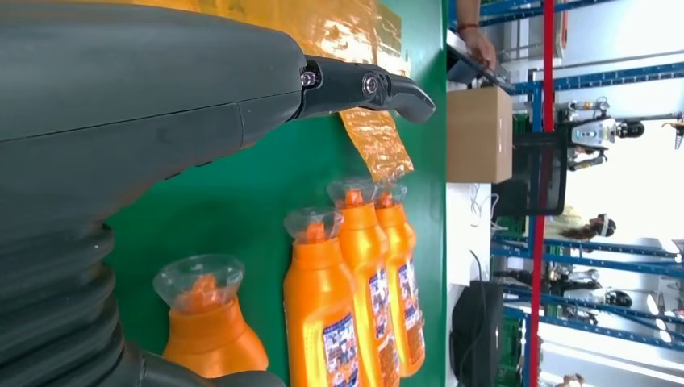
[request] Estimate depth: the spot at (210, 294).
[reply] 265 millimetres
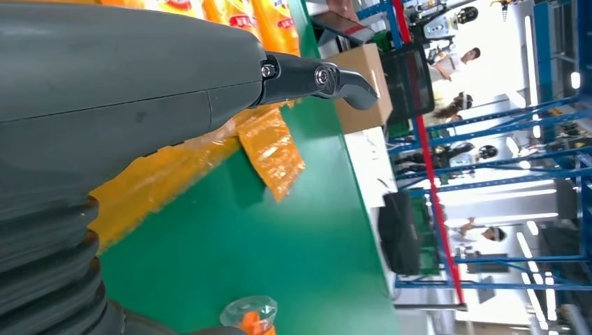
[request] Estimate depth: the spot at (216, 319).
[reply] 363 millimetres
